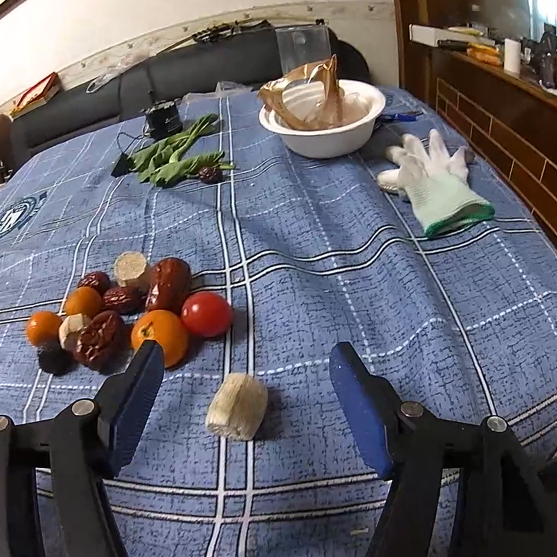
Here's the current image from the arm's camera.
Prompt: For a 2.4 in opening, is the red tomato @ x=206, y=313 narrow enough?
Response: Yes.

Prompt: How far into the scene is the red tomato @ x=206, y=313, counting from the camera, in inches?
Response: 7 in.

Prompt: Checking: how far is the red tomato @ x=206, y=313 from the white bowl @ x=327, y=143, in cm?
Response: 22 cm.

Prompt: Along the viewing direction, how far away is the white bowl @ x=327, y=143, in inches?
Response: 12 in.

